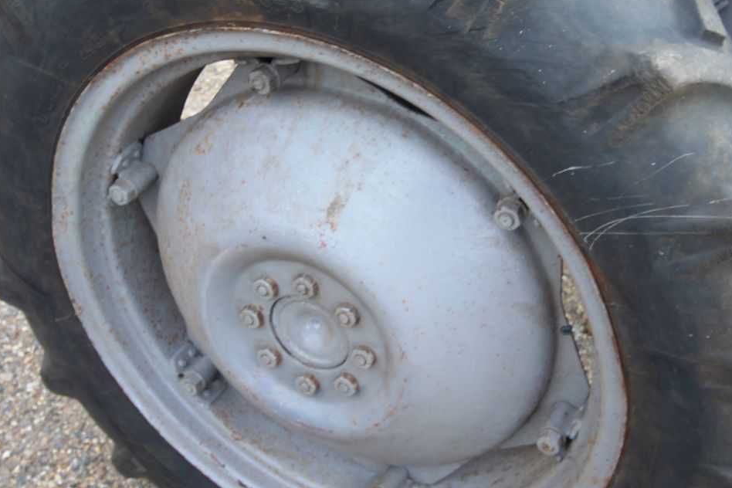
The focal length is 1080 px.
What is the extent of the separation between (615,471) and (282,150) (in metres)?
0.62

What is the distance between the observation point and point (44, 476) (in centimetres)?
215

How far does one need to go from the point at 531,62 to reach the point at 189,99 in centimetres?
210

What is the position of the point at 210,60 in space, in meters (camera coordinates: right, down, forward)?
(-0.20, -0.24, 1.42)

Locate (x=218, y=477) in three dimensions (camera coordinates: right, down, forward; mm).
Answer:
(-250, 396, 1876)

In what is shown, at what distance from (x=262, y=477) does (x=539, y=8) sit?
103cm

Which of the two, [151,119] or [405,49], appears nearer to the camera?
[405,49]

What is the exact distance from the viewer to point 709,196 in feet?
3.85

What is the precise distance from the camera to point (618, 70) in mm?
1143

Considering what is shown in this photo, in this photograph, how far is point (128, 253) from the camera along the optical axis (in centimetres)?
178

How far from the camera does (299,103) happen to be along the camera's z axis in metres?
1.52

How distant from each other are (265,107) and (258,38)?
229mm

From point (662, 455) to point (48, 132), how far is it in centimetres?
94

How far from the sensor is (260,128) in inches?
60.3

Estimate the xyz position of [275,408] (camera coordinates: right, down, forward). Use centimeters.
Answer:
(-14, 26, 173)

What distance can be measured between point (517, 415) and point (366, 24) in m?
0.67

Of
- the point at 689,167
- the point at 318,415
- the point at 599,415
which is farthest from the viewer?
the point at 318,415

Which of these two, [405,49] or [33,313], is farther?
[33,313]

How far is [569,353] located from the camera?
5.10ft

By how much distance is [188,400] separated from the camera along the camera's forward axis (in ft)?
6.18

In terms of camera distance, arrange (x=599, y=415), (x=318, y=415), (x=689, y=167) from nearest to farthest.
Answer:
1. (x=689, y=167)
2. (x=599, y=415)
3. (x=318, y=415)

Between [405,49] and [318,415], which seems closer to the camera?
[405,49]

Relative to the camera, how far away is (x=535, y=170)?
1223 millimetres
